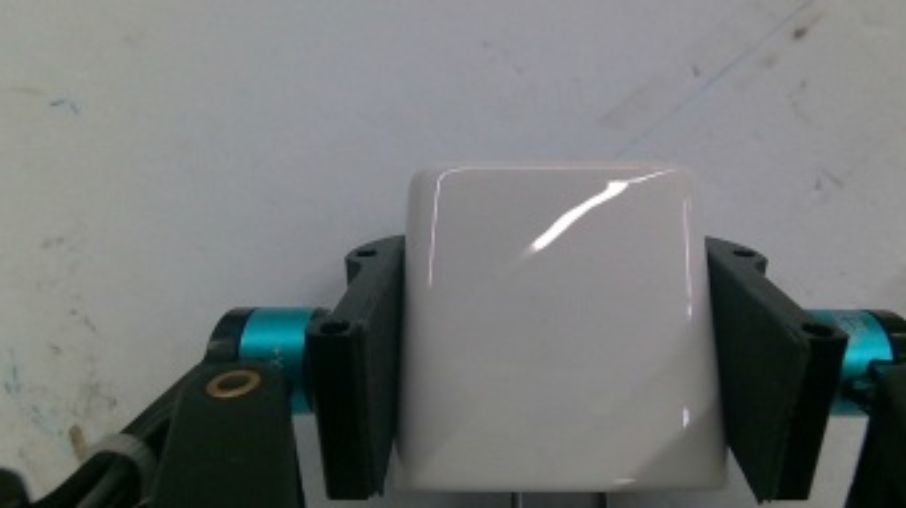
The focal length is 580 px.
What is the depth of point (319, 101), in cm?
13.3
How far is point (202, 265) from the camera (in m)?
0.119
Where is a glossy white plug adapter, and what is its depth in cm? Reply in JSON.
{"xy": [562, 395], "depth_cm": 7.2}
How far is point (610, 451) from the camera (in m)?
0.070
